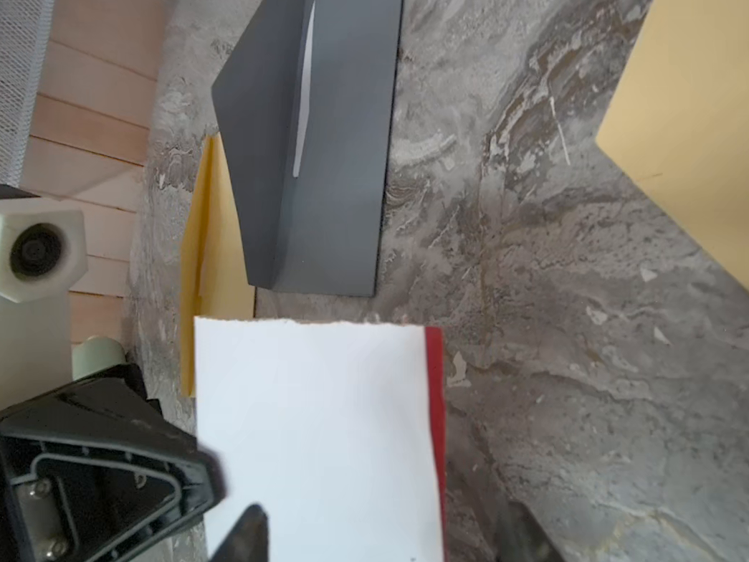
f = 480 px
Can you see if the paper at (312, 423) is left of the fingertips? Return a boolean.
true
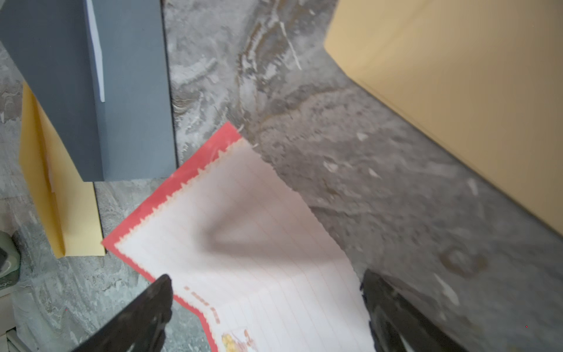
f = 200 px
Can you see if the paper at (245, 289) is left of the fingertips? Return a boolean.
true
